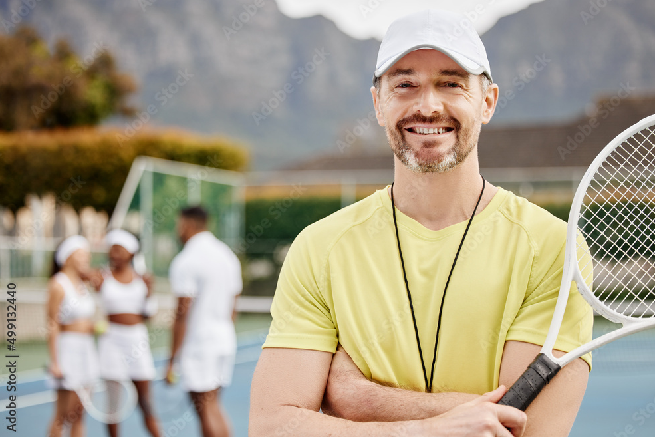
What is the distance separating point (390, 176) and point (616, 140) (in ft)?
74.5

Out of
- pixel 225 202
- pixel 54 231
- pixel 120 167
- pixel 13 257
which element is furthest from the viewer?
pixel 54 231

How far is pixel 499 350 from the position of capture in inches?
64.5

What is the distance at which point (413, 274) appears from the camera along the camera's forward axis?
1734 mm

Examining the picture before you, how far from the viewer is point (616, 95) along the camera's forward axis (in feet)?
89.7

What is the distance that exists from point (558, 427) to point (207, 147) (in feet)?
63.2

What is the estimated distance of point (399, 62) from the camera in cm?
172

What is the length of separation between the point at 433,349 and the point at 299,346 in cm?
35

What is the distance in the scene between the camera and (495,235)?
1728 millimetres

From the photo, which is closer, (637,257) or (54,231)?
(637,257)

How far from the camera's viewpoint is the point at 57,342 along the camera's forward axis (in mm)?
5488

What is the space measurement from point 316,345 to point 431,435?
0.38 meters

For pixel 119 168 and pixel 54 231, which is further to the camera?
pixel 54 231

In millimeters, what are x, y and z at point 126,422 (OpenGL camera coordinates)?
(-2170, -2198, -7064)

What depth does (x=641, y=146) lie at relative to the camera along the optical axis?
2053mm

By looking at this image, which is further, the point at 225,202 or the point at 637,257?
the point at 225,202

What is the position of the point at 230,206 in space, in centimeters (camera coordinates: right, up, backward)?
(-201, 25, -1354)

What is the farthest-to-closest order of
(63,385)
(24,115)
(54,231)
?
(24,115) → (54,231) → (63,385)

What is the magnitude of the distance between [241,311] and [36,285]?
387 cm

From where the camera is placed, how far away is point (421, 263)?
1743mm

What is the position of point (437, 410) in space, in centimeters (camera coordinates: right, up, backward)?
(27, -46, -157)

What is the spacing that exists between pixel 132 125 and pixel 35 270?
10.4 m

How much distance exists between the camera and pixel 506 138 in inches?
1265
